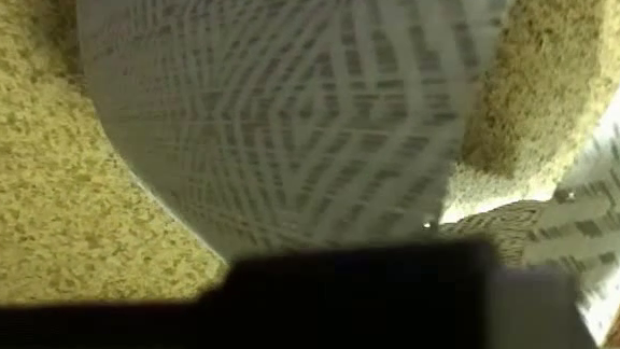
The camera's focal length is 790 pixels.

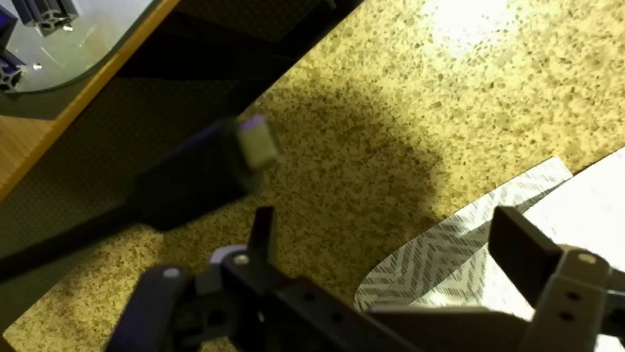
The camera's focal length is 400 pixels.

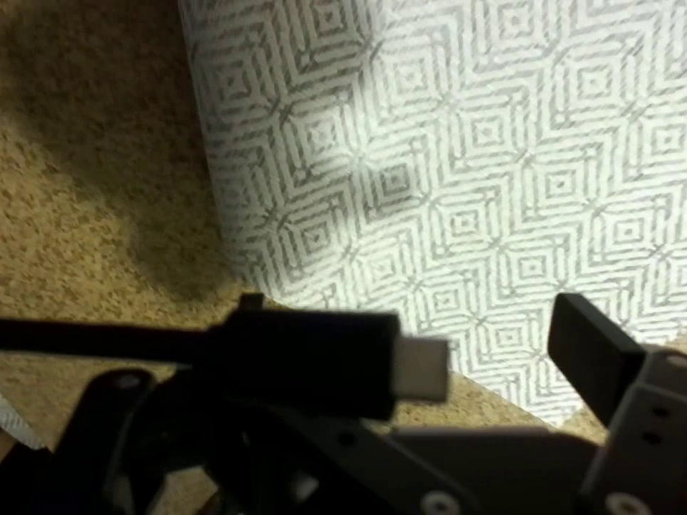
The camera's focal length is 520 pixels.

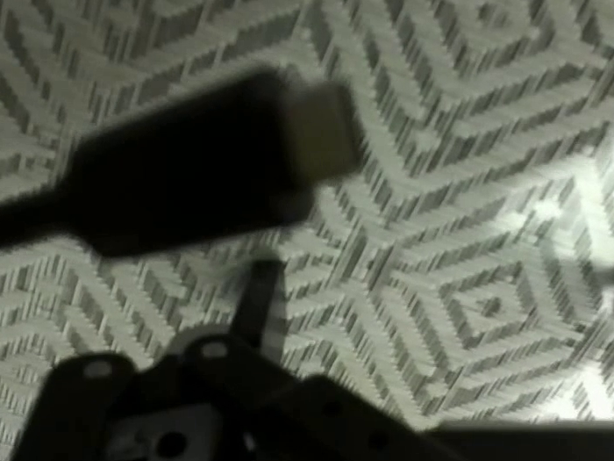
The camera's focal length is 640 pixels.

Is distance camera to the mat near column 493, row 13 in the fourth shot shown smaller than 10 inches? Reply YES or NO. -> YES
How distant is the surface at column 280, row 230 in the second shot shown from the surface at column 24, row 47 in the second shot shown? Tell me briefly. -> I'd say 9.2 inches.
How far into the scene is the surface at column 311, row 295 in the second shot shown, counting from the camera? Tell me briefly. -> Roughly 3.6 inches from the viewpoint.
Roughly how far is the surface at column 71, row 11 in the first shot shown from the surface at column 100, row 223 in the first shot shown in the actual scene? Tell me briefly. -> About 6.4 inches, straight-line.
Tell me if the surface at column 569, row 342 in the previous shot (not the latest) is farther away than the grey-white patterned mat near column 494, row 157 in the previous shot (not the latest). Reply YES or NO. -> NO
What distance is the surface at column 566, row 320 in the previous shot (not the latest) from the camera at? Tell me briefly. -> 6.1 inches.
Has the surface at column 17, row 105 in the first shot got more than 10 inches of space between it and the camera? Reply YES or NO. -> YES
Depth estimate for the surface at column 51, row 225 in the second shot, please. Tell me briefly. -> 57.0 inches or so.
